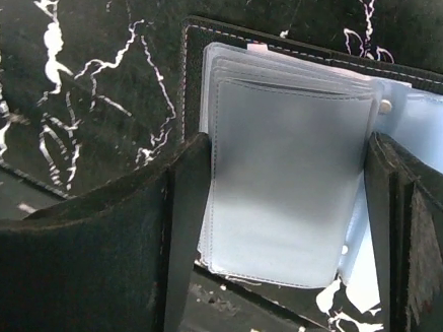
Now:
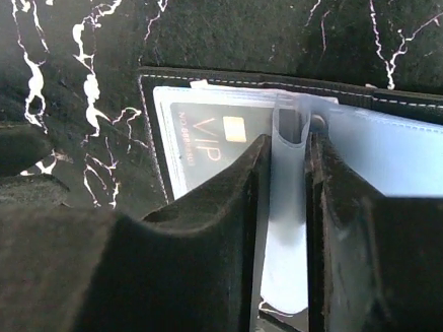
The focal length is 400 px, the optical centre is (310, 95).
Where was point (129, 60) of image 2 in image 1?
[96, 6]
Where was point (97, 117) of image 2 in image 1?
[59, 71]
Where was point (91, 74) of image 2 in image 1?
[54, 23]
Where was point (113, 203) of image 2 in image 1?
[72, 169]
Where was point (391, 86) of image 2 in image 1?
[369, 31]
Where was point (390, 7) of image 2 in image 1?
out of view
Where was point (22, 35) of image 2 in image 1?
out of view
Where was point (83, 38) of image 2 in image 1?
out of view
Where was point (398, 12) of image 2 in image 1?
out of view
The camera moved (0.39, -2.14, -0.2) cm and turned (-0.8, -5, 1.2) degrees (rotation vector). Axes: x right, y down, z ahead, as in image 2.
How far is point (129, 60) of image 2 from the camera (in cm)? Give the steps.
In image 1: (96, 6)
Lens distortion: small
Without the rotation = (96, 6) rotated by (0.8, 5, -1.2) degrees = (137, 8)
Parallax in y = 8 − 60 = -52 px
Pixels from centre = 8 − 95 = -87 px
Depth = (focal length × move down − pixels from centre × move ahead) ÷ parallax = (400 × (-2.14) − (-87) × (-0.2)) ÷ (-52) = (-856 − 17.4) ÷ (-52) = -873.4 ÷ (-52) = 16.8 cm
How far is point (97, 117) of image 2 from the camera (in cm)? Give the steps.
In image 1: (59, 71)
Lens distortion: small
Without the rotation = (59, 71) rotated by (0.8, 5, -1.2) degrees = (105, 71)
Parallax in y = 71 − 117 = -46 px
Pixels from centre = 71 − 95 = -24 px
Depth = (focal length × move down − pixels from centre × move ahead) ÷ parallax = (400 × (-2.14) − (-24) × (-0.2)) ÷ (-46) = (-856 − 4.8) ÷ (-46) = -860.8 ÷ (-46) = 18.7 cm
